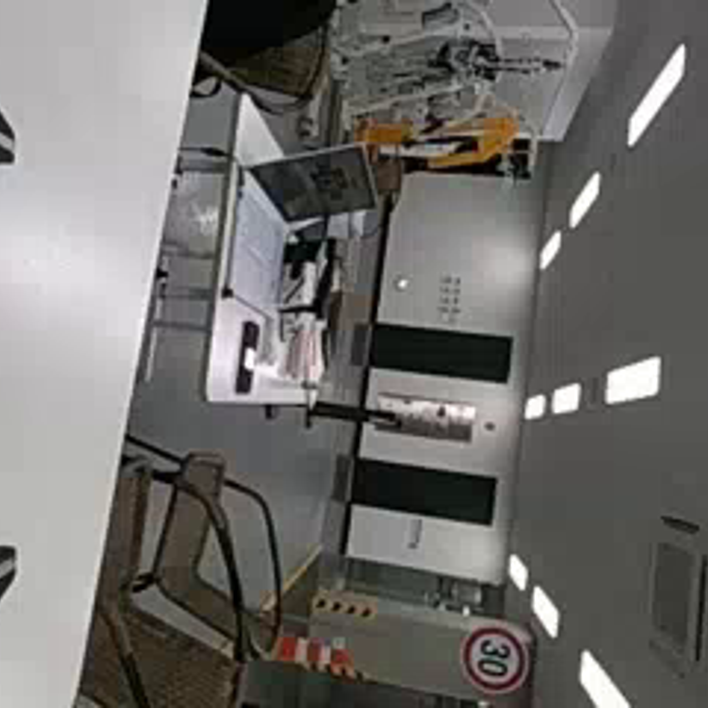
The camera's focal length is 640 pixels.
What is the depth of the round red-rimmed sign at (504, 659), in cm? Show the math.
Physical size: about 44.0 cm
Opposite edges: (464, 659), (529, 659)
Size in pixels = 529 - 464 = 65 px
Depth = focal length * physical size / size in pixels = 640 * 44.0 / 65 = 433.2 cm
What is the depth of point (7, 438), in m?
0.463
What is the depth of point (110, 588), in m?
1.536
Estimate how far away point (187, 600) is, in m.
1.858
